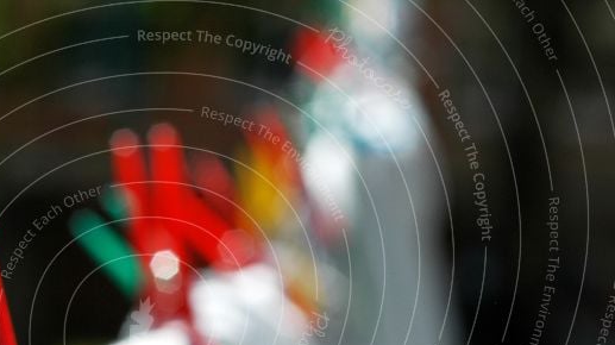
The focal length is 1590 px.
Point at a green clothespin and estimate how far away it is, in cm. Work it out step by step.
Position in the image: (108, 250)
Edges: (79, 209), (138, 295)
Apparent size = sqrt((138 - 79)^2 + (295 - 209)^2) = 104 px
Actual size: about 2.4 cm
Distance = focal length * actual size / apparent size = 1590 * 2.4 / 104 = 36.7 cm
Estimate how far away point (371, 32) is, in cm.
47.9
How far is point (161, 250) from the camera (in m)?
0.333
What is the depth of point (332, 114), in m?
0.444
